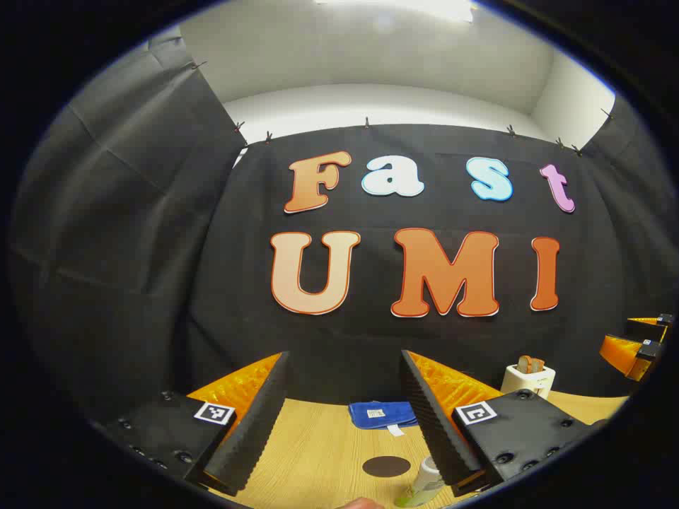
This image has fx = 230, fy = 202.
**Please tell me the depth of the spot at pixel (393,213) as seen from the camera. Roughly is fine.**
approximately 750 millimeters

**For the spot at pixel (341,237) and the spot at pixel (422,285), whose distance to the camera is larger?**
the spot at pixel (341,237)

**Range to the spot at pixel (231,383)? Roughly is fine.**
approximately 93 millimeters

